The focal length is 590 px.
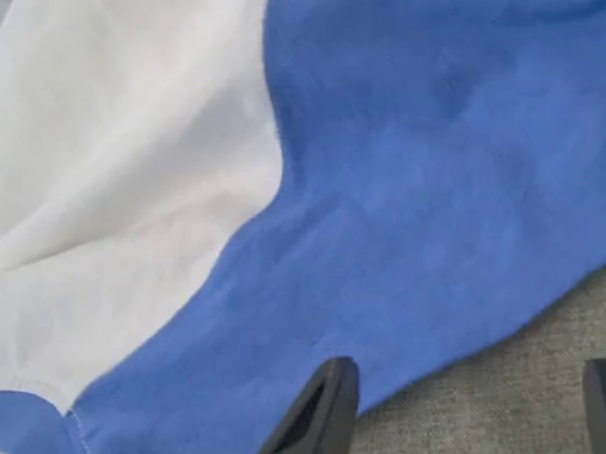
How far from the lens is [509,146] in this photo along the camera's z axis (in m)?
0.13

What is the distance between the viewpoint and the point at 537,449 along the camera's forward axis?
0.342ft

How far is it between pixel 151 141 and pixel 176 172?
10mm

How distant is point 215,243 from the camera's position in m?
0.18

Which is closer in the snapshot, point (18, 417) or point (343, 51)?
point (343, 51)

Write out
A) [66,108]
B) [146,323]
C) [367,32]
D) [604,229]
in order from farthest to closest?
1. [66,108]
2. [146,323]
3. [367,32]
4. [604,229]

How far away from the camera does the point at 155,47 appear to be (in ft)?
0.61

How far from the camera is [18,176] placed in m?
0.22

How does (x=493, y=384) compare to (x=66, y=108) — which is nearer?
(x=493, y=384)

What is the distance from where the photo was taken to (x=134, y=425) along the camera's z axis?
16.2cm

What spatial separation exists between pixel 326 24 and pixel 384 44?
0.049ft

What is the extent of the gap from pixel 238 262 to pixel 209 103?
4.3 centimetres

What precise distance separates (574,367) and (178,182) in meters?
0.12

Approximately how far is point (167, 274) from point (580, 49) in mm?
125

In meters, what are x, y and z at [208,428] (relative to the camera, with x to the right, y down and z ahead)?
(-0.023, 0.050, 0.152)

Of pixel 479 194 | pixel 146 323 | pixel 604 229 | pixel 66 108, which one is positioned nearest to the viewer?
pixel 604 229

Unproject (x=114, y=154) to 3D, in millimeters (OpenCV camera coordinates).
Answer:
(-51, -19, 191)

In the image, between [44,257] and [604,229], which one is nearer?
[604,229]

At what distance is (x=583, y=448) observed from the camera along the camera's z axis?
98 millimetres

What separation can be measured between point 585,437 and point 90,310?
148 mm

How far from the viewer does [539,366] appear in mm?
111

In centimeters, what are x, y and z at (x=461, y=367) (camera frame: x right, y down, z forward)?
(3.3, 3.0, 12.3)

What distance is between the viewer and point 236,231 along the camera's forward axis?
0.17 m
